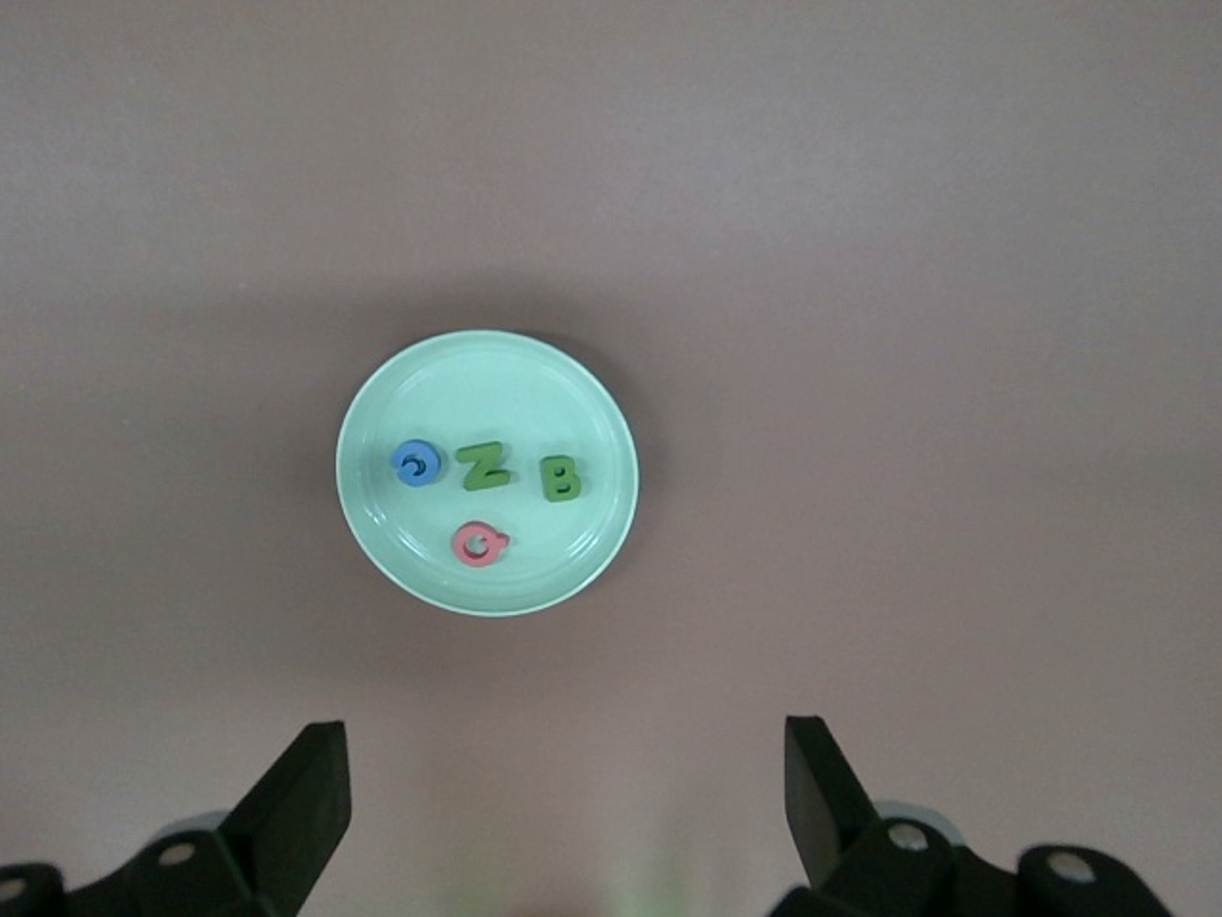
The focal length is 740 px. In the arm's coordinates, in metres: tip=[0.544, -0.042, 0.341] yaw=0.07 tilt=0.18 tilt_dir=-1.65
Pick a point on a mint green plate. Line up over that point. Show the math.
Mint green plate: at (461, 390)
Spot straight below the gripper: (605, 408)
Error right in the image ≈ -0.096 m
Error up in the image ≈ 0.010 m
Image right, in the arm's axes = (cos(yaw), sin(yaw)) = (cos(0.07), sin(0.07)) = (0.998, 0.070)
Image up, in the arm's axes = (-sin(yaw), cos(yaw)) = (-0.070, 0.998)
Move = error right * image right + error up * image up = -0.096 * (0.998, 0.070) + 0.010 * (-0.070, 0.998) = (-0.097, 0.003) m
New position = tip + move = (0.544, -0.042) + (-0.097, 0.003) = (0.447, -0.039) m
Distance to move = sqrt((-0.097)^2 + 0.003^2) = 0.097 m
Lined up before the move (within 0.02 m)? 0.097 >= 0.02, so no
